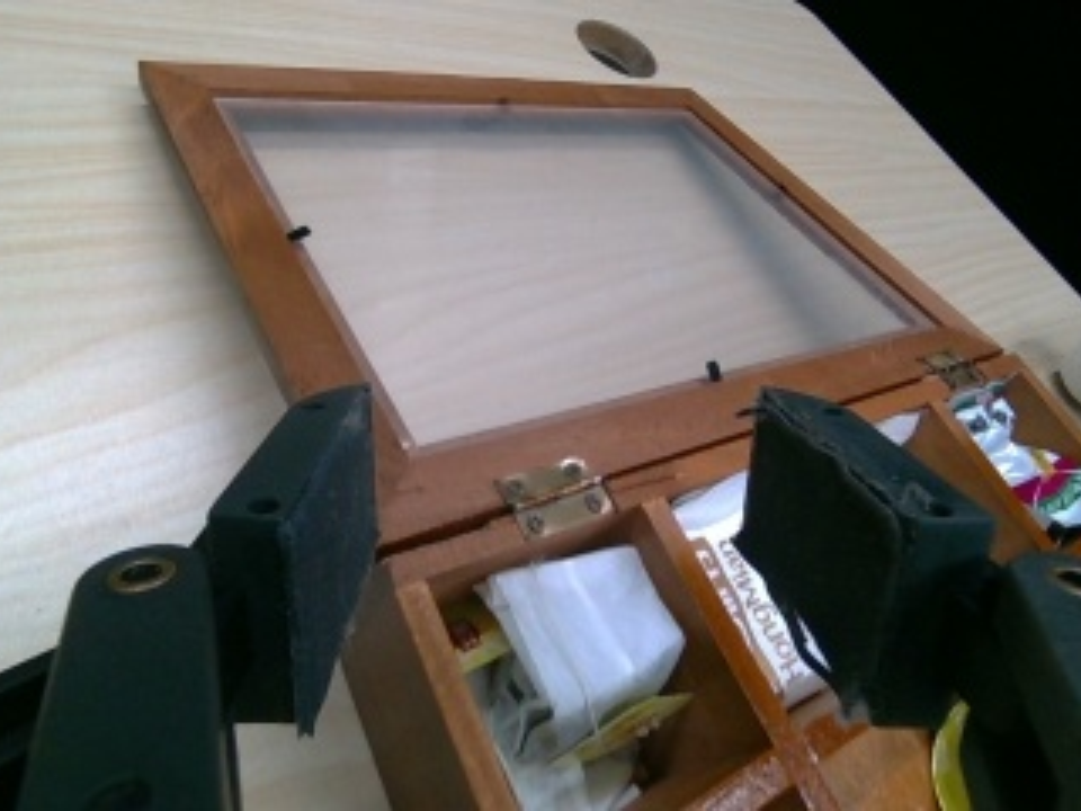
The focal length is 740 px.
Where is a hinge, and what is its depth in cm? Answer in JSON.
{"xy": [555, 495], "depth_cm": 16.1}
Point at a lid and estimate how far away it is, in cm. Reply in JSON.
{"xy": [532, 251], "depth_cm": 28.0}
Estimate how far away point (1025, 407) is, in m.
0.269
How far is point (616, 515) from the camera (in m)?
0.164
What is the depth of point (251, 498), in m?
0.073
